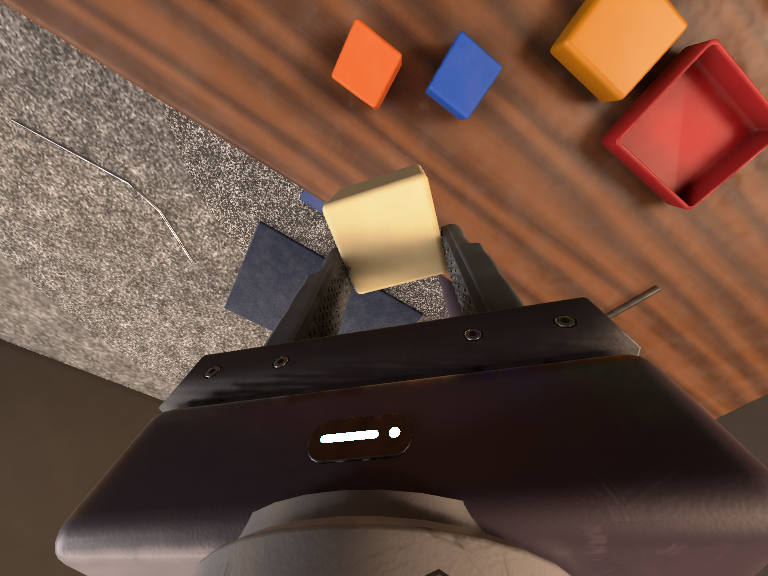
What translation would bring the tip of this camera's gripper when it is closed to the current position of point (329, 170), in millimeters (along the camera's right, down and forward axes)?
(-88, -151, 230)

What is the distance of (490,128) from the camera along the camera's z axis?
37.8 centimetres

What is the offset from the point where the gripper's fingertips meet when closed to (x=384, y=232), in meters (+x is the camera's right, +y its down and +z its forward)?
(-0.007, -0.008, -0.027)

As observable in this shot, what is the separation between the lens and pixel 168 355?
1605 mm

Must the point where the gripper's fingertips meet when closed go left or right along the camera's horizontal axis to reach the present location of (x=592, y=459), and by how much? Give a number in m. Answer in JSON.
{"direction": "right", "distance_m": 0.022}

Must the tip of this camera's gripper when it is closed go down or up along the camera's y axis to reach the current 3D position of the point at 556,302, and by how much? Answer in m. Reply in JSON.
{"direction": "down", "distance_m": 0.027}

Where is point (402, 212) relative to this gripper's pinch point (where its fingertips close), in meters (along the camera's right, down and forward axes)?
(0.003, -0.018, -0.033)

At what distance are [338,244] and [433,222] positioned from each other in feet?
0.182

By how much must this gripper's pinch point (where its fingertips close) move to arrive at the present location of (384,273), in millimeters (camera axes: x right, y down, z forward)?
(-7, 14, -14)

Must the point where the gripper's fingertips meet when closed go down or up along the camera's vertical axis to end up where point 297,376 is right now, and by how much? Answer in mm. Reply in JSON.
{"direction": "down", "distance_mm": 45}

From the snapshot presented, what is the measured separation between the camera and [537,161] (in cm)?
39.5

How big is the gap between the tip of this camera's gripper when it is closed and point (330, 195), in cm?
28.9

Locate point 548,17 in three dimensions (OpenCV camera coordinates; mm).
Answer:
(189, -311, 321)

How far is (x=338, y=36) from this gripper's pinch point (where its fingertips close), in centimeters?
32.6

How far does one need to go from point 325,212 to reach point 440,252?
2.70 inches

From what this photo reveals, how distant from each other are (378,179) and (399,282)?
65 mm

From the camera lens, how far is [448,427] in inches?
1.89

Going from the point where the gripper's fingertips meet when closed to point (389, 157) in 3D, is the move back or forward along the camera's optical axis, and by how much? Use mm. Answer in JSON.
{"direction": "forward", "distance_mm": 217}

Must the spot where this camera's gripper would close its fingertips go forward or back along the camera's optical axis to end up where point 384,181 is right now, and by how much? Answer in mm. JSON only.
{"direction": "back", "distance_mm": 27}

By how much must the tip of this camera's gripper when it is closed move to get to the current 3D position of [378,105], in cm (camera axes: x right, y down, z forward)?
(-1.4, -20.2, 16.1)
